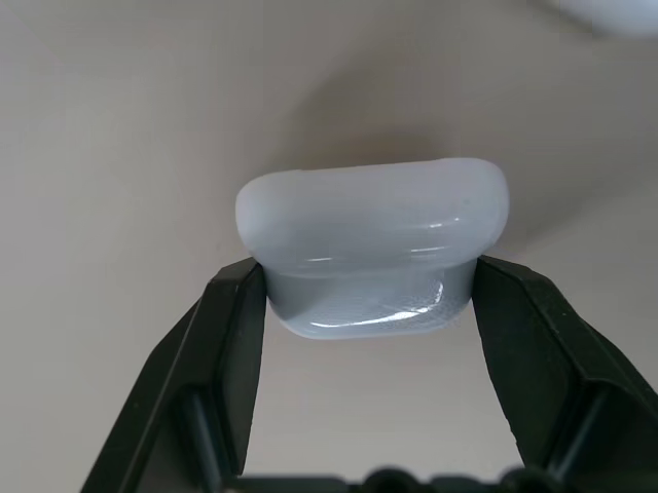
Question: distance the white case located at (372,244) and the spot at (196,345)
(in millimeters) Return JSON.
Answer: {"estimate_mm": 37}

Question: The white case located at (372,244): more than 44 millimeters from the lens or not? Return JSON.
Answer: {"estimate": true}

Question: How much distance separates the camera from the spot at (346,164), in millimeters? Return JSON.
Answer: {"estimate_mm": 91}

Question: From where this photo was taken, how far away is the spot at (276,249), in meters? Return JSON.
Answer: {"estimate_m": 0.082}

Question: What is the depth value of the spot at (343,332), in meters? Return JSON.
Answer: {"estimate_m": 0.099}

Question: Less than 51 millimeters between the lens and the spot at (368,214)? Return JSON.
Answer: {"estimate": false}

